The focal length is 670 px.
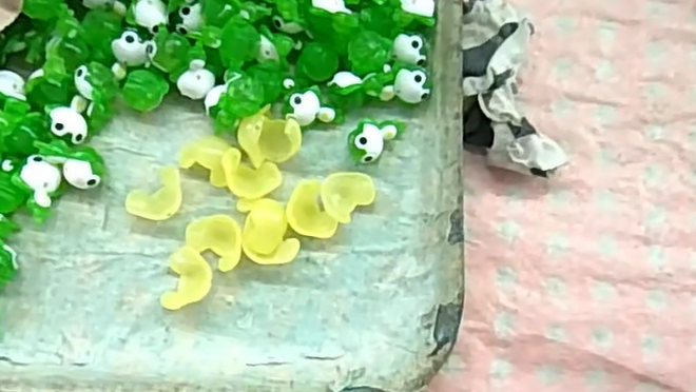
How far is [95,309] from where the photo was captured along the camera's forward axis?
0.841 ft

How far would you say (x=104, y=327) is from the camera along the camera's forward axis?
0.836 feet

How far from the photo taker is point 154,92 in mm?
263

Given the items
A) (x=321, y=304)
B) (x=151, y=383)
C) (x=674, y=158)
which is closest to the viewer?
(x=151, y=383)

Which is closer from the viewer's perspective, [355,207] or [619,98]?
[355,207]

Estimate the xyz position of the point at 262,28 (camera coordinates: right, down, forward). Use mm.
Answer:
(-34, -66, 268)

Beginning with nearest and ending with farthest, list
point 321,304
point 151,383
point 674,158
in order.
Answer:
point 151,383 → point 321,304 → point 674,158

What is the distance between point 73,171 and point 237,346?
91mm

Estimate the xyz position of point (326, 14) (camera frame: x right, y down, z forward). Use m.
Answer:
(-0.008, -0.071, 0.262)

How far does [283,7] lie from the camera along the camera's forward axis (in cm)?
26.3

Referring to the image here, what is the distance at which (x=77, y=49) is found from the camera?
26.5cm

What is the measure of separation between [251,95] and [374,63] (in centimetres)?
5.1

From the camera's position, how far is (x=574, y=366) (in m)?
0.281

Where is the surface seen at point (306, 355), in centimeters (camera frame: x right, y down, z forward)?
(-1.6, 6.1, 25.9)

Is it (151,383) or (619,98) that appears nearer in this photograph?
(151,383)

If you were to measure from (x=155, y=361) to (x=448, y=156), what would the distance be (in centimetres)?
13.6

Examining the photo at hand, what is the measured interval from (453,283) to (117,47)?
0.159 meters

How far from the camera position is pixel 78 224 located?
0.859 ft

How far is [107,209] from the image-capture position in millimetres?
264

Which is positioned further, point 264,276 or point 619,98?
point 619,98

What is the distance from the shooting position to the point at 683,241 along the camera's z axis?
293 millimetres

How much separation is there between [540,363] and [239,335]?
0.409 ft

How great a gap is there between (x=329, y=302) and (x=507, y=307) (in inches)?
2.93
